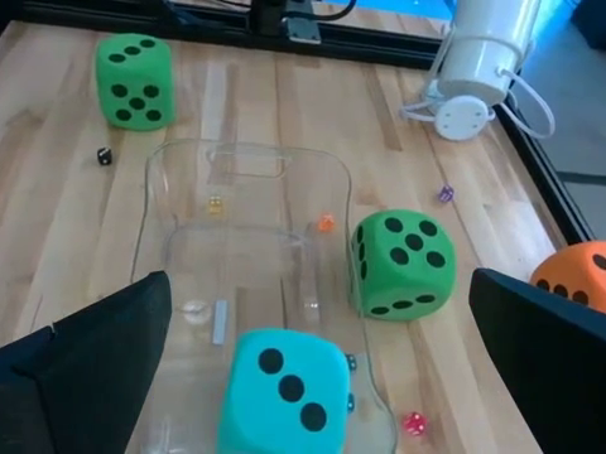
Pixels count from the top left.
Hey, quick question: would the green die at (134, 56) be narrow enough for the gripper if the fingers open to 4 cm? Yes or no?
No.
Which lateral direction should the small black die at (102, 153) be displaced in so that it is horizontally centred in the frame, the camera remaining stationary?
Right.
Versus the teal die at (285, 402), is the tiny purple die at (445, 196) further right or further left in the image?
Right.
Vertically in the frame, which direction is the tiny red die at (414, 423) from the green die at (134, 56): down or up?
Down.
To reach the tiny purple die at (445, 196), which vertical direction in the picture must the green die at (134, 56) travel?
Down.
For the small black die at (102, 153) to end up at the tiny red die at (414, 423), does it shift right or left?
Right.
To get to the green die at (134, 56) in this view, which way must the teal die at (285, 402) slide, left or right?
Left.
